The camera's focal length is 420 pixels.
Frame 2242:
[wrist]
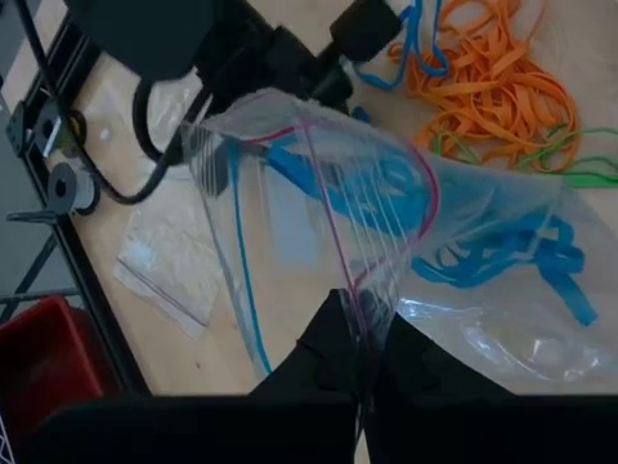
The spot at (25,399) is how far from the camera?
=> Looks like 130.9 cm.
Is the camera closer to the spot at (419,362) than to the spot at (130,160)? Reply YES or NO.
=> YES
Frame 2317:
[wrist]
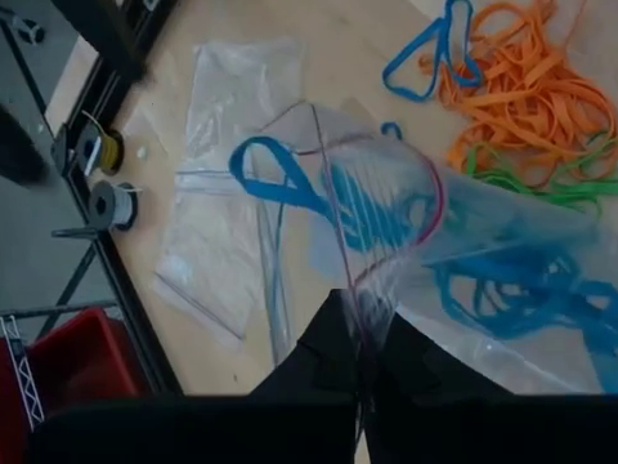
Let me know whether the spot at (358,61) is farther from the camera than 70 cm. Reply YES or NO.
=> NO
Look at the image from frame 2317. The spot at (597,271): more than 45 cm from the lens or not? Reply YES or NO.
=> NO
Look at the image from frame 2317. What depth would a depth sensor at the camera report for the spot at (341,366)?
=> Roughly 6.6 cm.
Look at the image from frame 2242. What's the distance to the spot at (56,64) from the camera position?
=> I'd say 58.8 cm.
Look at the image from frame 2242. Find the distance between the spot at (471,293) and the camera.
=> Close to 29.7 cm.
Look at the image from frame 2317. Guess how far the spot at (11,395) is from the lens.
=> Close to 104.1 cm.
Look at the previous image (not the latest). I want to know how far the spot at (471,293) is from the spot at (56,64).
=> Estimated: 61.9 cm.
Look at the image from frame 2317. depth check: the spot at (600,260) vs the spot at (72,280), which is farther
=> Looks like the spot at (72,280).
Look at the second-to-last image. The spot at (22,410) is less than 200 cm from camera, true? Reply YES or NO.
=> YES
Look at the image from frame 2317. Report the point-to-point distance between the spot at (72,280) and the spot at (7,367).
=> Around 123.6 cm.
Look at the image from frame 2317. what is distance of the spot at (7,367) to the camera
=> Estimated at 107.9 cm.
